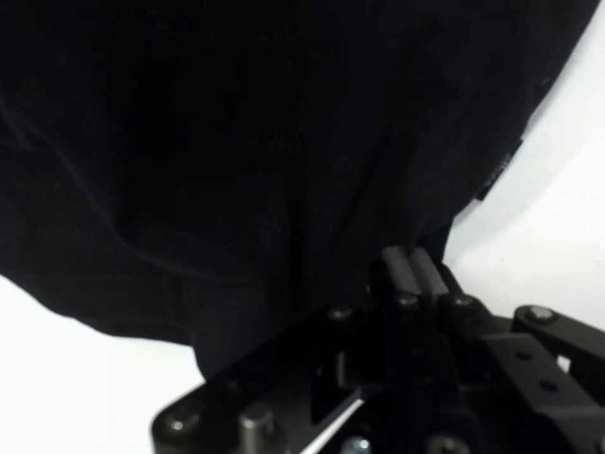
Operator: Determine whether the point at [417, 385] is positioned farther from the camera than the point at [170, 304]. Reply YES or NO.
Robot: NO
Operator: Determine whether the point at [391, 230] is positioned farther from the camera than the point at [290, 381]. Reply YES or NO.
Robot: YES
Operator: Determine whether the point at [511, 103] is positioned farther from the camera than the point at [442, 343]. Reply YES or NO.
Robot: YES
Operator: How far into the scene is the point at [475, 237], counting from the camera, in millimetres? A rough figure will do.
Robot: The point at [475, 237] sits about 166 mm away.
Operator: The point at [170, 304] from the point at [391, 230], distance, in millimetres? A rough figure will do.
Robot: They're about 91 mm apart.
